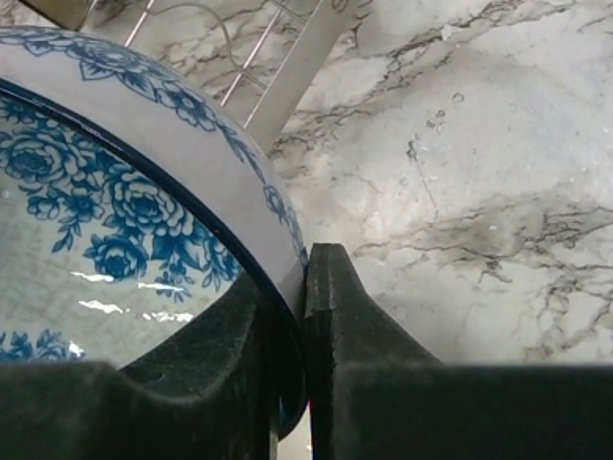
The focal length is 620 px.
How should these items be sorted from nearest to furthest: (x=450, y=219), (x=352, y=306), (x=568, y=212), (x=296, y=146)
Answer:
(x=352, y=306)
(x=568, y=212)
(x=450, y=219)
(x=296, y=146)

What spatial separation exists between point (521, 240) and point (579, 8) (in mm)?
118

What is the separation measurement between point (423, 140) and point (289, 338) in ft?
0.75

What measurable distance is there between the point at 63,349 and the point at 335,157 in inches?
7.80

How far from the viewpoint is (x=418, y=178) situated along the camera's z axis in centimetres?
31.9

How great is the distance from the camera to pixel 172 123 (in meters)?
0.10

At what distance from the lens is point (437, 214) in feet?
1.03

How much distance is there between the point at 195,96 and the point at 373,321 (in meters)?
0.05

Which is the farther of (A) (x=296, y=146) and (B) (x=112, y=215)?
(A) (x=296, y=146)

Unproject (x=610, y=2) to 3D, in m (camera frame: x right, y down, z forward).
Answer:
(0.147, -0.109, 0.283)

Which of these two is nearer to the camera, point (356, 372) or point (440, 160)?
point (356, 372)

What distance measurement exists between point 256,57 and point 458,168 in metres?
0.14

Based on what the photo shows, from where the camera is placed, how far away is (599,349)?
27.8 centimetres

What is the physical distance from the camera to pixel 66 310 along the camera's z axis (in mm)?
177

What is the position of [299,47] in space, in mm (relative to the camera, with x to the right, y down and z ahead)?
(-3, -83, 276)

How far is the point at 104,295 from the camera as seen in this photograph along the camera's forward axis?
179mm

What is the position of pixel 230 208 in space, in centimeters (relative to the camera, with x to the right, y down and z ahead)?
(-1.2, -0.4, 10.1)

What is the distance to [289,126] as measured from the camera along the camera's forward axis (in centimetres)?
35.4

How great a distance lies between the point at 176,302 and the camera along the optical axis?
0.18m

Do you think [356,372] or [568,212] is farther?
[568,212]

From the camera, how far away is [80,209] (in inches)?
6.66

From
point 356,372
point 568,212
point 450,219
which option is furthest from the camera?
point 450,219

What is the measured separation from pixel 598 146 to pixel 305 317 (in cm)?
23.2
